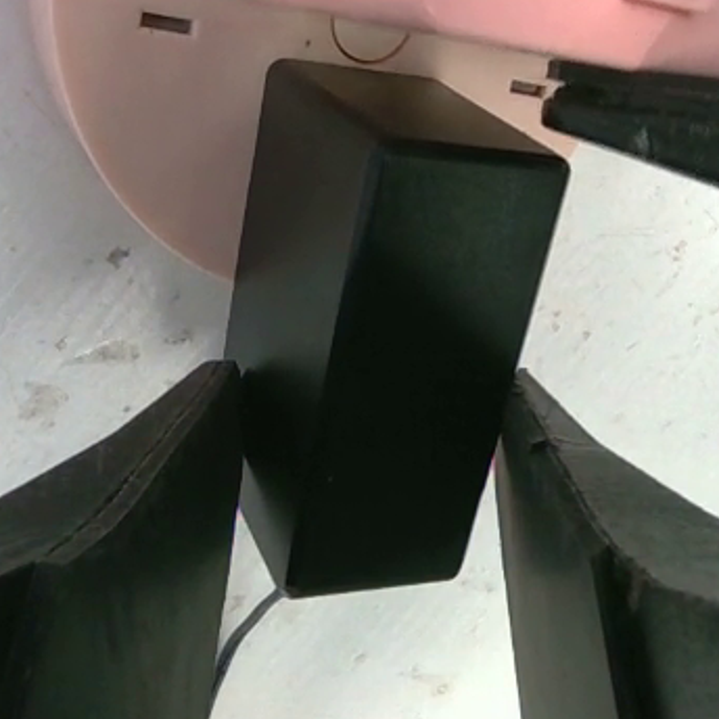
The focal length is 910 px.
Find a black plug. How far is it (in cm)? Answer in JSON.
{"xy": [396, 293], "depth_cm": 11.5}
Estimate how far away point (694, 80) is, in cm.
9.6
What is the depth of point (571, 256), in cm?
22.5
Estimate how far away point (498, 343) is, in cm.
12.5
